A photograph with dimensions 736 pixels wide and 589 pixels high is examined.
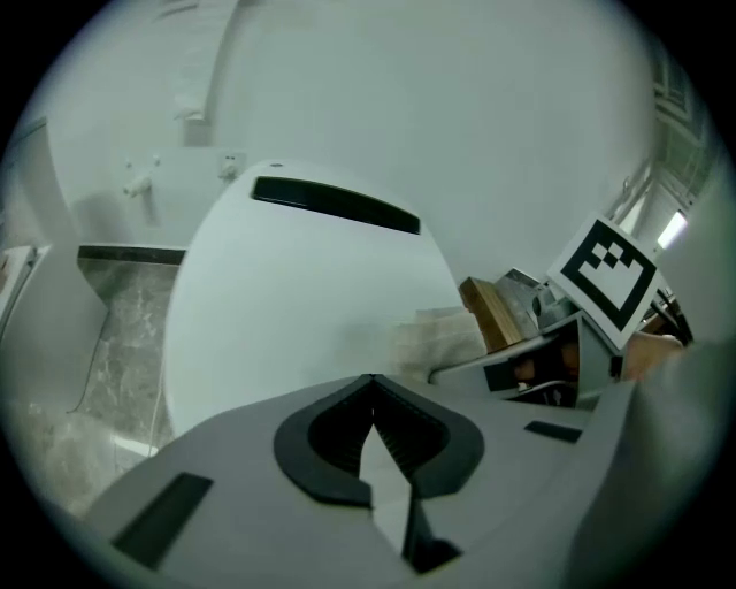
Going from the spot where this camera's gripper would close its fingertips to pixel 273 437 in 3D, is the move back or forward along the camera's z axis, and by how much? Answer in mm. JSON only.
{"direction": "back", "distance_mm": 64}

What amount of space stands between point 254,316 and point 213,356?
4.7 cm

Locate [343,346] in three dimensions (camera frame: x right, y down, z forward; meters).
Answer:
(-0.023, 0.049, 0.155)

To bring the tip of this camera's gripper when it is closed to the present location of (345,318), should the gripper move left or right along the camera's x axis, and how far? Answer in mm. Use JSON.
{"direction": "left", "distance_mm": 31}

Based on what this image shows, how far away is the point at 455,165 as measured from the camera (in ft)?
1.531

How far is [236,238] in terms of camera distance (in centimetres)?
16.0

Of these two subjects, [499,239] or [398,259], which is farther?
[499,239]

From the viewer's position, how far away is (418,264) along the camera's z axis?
269 mm

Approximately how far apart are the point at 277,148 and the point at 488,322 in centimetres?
121.4

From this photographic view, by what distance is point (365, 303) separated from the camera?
0.190m

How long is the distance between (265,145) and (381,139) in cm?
31.9

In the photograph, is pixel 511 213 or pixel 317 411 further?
pixel 511 213

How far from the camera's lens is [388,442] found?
0.088m

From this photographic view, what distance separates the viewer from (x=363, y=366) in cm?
15.4

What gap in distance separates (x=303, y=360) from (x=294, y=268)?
0.309 ft

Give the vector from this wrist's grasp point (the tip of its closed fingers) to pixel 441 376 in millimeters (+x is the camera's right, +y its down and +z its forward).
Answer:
(51, 14, 18)

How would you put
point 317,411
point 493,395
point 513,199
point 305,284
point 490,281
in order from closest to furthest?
point 317,411 → point 493,395 → point 305,284 → point 513,199 → point 490,281

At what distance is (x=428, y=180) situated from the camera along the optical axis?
50.5 centimetres

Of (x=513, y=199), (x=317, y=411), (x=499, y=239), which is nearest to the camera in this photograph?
(x=317, y=411)

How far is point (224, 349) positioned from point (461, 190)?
0.766 metres

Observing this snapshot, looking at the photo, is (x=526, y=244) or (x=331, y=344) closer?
(x=331, y=344)

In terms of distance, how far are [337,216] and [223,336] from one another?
208 mm

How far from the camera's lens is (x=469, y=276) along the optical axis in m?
1.023

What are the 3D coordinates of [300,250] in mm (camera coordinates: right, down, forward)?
(-78, -51, 188)

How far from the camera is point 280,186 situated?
207 millimetres

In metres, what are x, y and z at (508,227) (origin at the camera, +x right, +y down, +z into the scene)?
(0.728, -0.349, 0.725)

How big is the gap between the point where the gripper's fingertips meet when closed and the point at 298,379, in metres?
0.068
